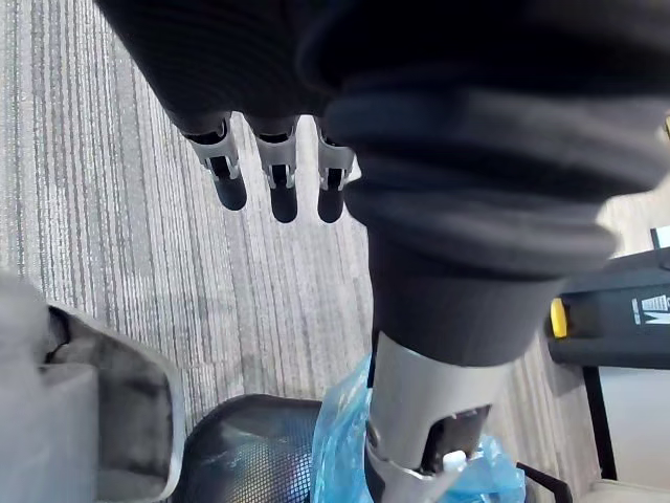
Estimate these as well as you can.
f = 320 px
Give me the range from the camera to the surface at 399,442.
about 8.1 centimetres
What's the depth of the surface at 23,441 in this frame?
about 17.4 centimetres
What is the depth separation between the surface at 194,118 and the surface at 596,487, the farther of the two?
about 66.7 centimetres
Am I right that the surface at 393,286 is closer to the camera than the surface at 538,444, or not? (Y/N)
Y
what depth is the surface at 353,146 at
about 6.1 centimetres
I want to know how far the surface at 393,286 is from the surface at 194,118.
about 7.9 centimetres
What is the true 3D distance from the surface at 596,487 to the surface at 23,441?
about 109.3 centimetres
